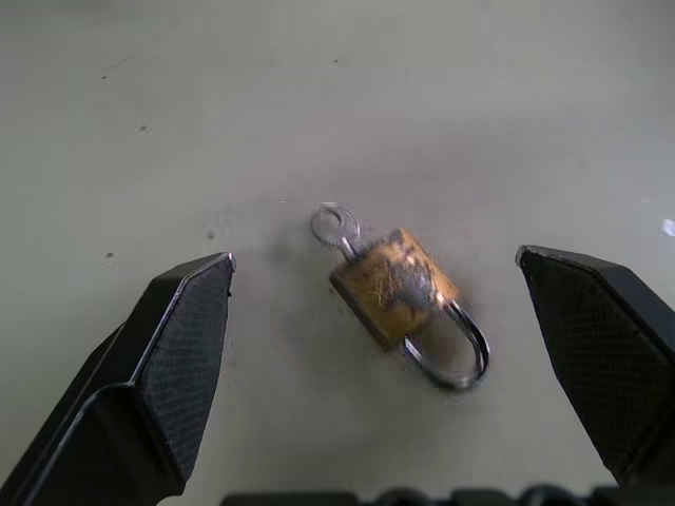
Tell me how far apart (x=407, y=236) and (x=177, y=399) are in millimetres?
65

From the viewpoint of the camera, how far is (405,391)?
0.327ft

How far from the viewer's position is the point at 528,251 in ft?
0.31

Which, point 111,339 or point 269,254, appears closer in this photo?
point 111,339

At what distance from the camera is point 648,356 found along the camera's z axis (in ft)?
0.20

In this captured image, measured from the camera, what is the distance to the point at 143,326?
6.7cm

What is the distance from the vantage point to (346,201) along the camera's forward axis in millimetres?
118

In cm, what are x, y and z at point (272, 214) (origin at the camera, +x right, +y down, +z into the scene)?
(-1.7, -1.1, 11.7)

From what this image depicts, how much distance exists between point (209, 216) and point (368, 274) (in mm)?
49

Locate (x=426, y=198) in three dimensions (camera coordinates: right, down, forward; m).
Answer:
(0.027, -0.016, 0.119)

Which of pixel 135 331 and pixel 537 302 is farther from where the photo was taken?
pixel 537 302

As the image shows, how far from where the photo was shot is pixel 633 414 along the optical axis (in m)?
0.07

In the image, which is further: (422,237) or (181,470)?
(422,237)

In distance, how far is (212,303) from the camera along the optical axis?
8.7 cm

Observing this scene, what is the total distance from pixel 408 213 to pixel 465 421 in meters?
0.06

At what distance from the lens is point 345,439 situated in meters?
0.09

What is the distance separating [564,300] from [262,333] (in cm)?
6.9

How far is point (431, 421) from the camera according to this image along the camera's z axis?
9.5 cm

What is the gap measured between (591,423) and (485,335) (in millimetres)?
32

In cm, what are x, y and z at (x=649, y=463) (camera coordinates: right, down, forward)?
(4.8, 3.2, 6.3)
